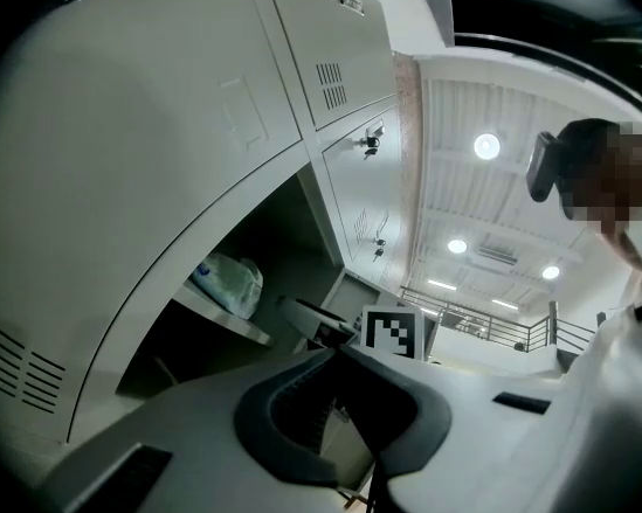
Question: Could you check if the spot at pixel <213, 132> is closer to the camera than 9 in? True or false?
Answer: true

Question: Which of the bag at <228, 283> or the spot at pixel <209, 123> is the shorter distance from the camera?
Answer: the spot at pixel <209, 123>

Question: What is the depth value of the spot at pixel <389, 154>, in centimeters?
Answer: about 46.0 cm

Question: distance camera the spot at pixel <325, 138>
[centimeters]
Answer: about 23.0 cm

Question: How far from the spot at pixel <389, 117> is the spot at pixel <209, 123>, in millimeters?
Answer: about 482 mm

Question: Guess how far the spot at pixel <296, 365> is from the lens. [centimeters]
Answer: about 7.7 cm

